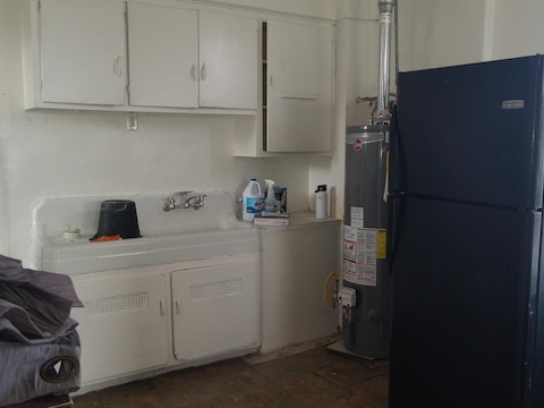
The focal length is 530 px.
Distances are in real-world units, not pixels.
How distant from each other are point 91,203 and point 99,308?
0.67m

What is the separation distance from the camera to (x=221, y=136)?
349 centimetres

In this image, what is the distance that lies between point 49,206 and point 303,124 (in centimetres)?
158

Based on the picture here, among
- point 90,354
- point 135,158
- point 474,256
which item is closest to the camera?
point 474,256

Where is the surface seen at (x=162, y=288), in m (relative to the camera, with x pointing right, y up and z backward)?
(-0.59, -0.45, -2.88)

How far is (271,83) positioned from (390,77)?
756 mm

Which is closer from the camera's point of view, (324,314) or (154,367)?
(154,367)

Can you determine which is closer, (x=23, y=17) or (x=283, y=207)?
(x=23, y=17)

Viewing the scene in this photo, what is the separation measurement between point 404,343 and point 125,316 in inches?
56.4

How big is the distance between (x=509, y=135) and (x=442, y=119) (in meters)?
0.31

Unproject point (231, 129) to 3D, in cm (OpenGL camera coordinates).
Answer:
(-26, 49, -351)

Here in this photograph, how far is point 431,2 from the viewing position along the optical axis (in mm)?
3404

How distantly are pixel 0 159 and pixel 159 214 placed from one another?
2.94ft

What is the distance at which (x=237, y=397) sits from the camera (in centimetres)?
277

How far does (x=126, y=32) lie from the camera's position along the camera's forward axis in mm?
2829

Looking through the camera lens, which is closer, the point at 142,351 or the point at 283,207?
the point at 142,351

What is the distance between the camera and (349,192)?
10.5 feet

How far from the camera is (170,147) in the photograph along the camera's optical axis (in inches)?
131

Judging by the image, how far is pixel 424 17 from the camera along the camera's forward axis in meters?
3.47

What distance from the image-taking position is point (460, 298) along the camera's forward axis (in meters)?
1.99

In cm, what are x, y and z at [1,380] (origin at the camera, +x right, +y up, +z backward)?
(-52, -34, -104)

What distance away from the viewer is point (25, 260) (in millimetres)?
2967

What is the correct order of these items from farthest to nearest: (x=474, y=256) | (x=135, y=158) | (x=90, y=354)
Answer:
(x=135, y=158) > (x=90, y=354) > (x=474, y=256)
